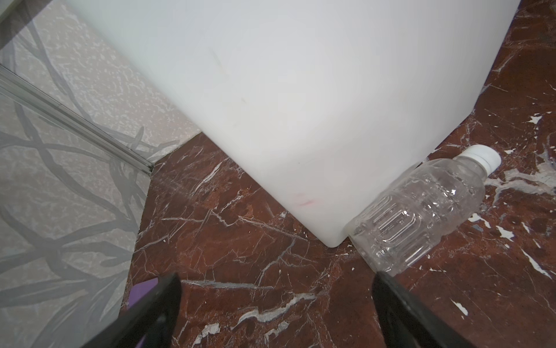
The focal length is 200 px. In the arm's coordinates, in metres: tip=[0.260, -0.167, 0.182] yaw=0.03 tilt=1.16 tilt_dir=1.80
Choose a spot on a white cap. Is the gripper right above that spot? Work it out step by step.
White cap: pixel (482, 158)
Spot straight below the gripper: (340, 311)
Error right in the image ≈ 0.171 m
Error up in the image ≈ 0.109 m
Image right, in the arm's axes = (cos(yaw), sin(yaw)) = (cos(0.03), sin(0.03)) = (1.000, 0.030)
Image up, in the arm's axes = (-sin(yaw), cos(yaw)) = (-0.030, 1.000)
Move = error right · image right + error up · image up = 0.171 · (1.000, 0.030) + 0.109 · (-0.030, 1.000) = (0.168, 0.114) m
Goal = tip + move = (0.260, -0.167) + (0.168, 0.114) = (0.428, -0.053) m
Distance to move = √(0.168² + 0.114²) = 0.203 m
Lined up (within 0.02 m)? 0.203 ≥ 0.02, so no
